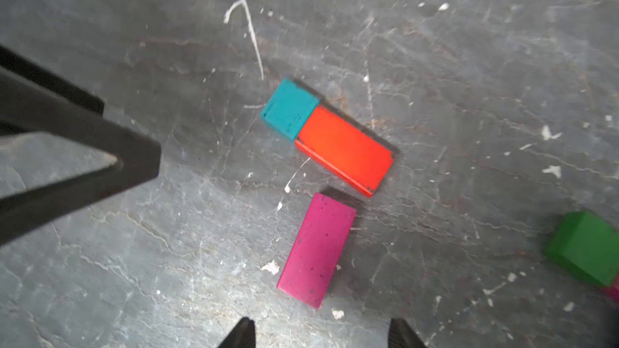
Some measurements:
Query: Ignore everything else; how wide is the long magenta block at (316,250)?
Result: ~1.1 inches
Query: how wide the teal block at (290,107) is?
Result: ~1.1 inches
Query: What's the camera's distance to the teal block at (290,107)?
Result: ~6.3 inches
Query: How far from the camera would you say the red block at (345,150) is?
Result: ~6.0 inches
